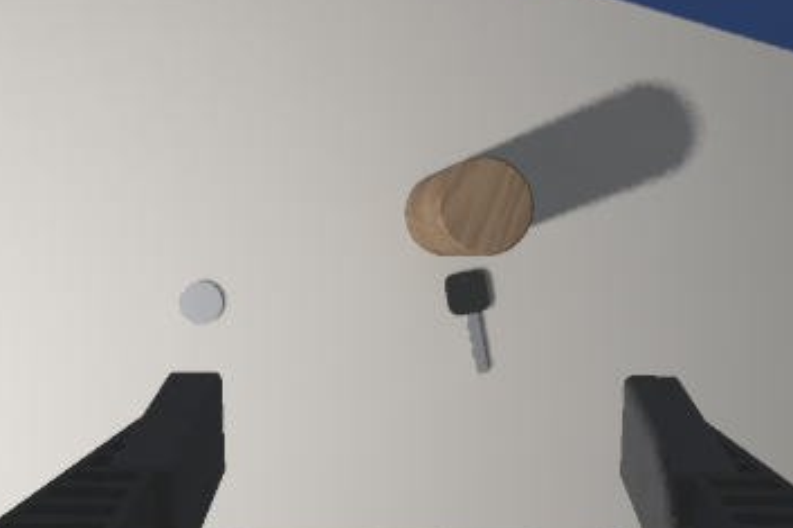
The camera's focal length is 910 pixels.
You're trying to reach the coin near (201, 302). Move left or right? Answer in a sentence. That's left.
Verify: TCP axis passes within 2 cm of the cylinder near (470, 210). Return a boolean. False
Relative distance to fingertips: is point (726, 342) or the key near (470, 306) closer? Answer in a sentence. The key near (470, 306) sits closer.
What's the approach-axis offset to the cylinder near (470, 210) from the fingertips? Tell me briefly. Roughly 29.0 cm ahead of the tips.
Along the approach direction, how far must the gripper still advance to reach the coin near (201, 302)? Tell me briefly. 33.1 cm in the pointing direction.
